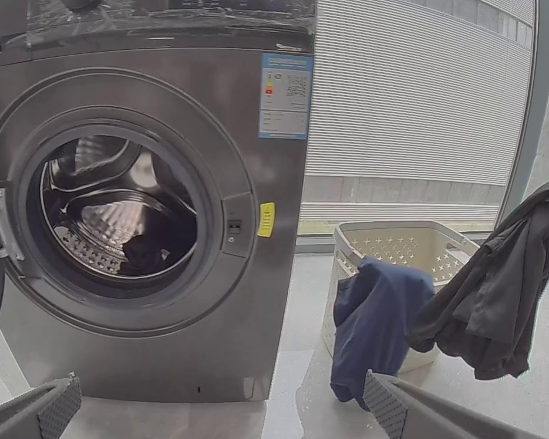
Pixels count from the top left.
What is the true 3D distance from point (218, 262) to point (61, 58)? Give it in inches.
14.6
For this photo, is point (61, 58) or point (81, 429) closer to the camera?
point (61, 58)
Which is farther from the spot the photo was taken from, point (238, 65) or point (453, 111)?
point (453, 111)
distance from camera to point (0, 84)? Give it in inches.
11.4
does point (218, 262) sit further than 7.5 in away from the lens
Yep
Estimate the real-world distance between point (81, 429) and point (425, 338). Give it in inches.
27.7
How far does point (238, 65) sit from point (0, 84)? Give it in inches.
13.0
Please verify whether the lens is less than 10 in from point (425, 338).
Nope
